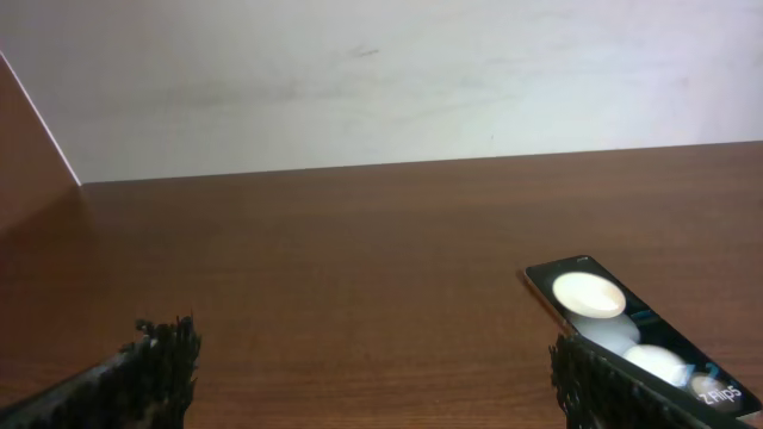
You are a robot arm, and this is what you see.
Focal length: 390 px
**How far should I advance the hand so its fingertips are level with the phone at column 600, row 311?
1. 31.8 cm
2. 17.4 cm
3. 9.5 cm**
2

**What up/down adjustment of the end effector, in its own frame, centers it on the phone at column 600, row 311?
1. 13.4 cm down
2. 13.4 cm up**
1

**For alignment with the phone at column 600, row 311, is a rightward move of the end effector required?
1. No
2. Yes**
2

